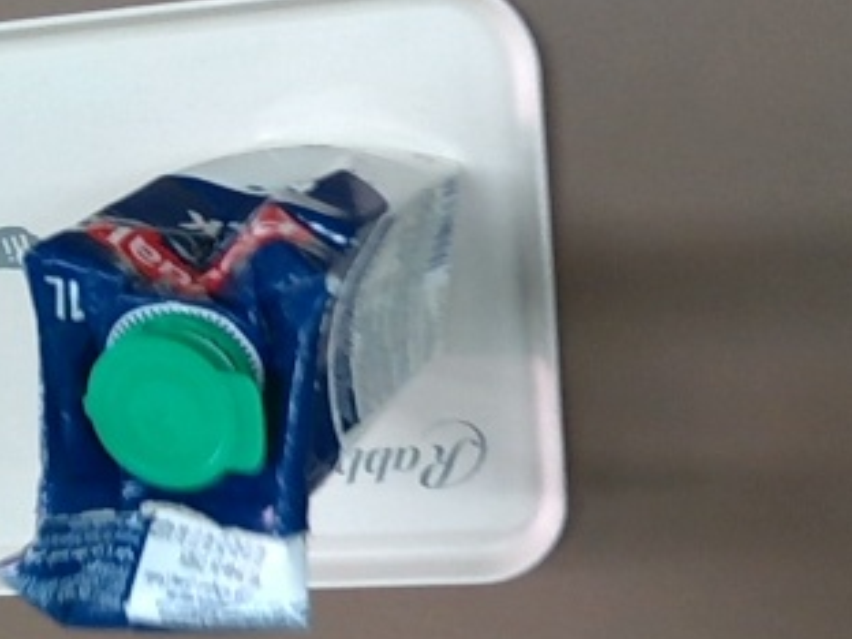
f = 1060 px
To approach the green cap at pixel 173,389, should a gripper at the image's centre head left or right in the picture? Answer: left
To set a cup down right next to the tray at pixel 4,126, which side of the image should it go on, left or right? Answer: left
